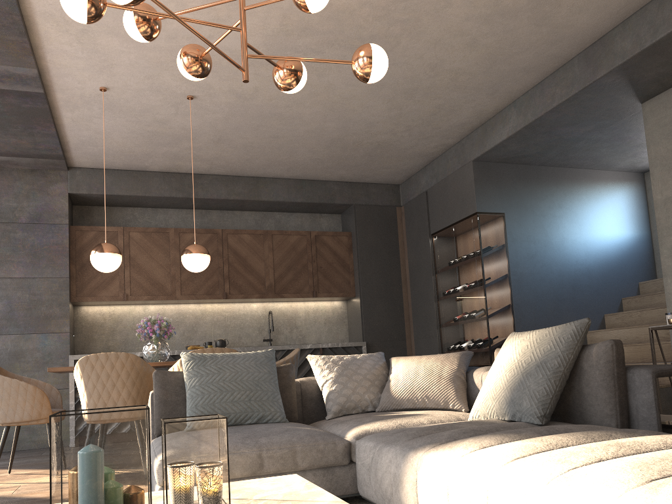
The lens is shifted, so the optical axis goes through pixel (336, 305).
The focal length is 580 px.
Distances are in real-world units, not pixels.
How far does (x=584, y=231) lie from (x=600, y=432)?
5257mm

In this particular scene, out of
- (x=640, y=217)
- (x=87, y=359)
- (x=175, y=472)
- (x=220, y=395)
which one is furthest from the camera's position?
(x=640, y=217)

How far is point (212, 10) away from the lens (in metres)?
3.86

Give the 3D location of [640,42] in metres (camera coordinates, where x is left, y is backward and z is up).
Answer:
(-2.17, -4.14, 1.87)

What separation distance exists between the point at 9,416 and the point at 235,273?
11.1ft

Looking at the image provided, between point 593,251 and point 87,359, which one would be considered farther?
point 593,251

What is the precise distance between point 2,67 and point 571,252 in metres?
5.68

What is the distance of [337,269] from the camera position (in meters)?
7.52

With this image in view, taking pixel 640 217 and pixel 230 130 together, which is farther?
pixel 640 217

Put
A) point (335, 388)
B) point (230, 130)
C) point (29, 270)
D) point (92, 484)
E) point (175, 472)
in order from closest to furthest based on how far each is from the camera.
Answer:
1. point (92, 484)
2. point (175, 472)
3. point (335, 388)
4. point (230, 130)
5. point (29, 270)

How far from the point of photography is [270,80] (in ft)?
15.8

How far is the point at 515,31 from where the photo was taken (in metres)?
4.33

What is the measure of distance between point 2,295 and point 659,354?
6485 millimetres

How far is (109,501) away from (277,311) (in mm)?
6333

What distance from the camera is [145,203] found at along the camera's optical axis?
6965mm

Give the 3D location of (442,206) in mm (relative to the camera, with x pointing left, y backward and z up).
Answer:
(-1248, -6782, 1156)

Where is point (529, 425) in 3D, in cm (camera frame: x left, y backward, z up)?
(-74, -222, -46)

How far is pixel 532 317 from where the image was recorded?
6.19 m

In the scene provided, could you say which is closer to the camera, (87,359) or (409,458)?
(409,458)

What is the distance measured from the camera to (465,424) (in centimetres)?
238

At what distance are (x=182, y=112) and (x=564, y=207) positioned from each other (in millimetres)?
4206

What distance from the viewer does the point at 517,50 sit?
4.60 m

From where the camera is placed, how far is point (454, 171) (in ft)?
21.4
